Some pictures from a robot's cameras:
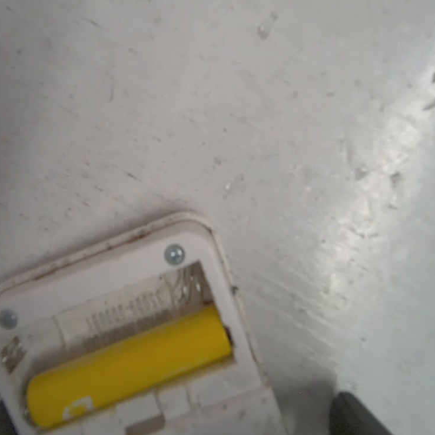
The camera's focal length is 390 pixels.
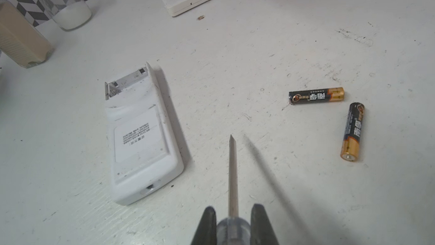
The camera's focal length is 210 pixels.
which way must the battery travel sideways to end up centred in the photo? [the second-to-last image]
right
